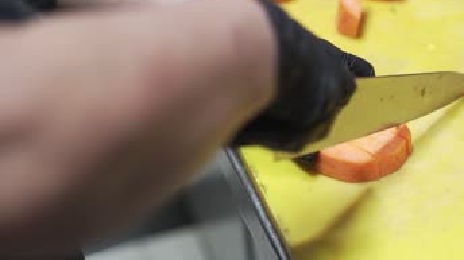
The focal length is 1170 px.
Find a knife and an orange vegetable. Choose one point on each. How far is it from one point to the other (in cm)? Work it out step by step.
Knife: pixel (389, 107), depth ≈ 96.8 cm
Orange vegetable: pixel (367, 156), depth ≈ 98.8 cm
Offset in the image plane ≈ 4.6 cm
Depth offset = 98.8 − 96.8 = 2.0 cm
Distance = √(offset in the image plane² + depth offset²) = √(4.6² + 2.0²) = 5.0 cm
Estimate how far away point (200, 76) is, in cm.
67.0
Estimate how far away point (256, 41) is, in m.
0.704
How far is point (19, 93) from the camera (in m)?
0.641
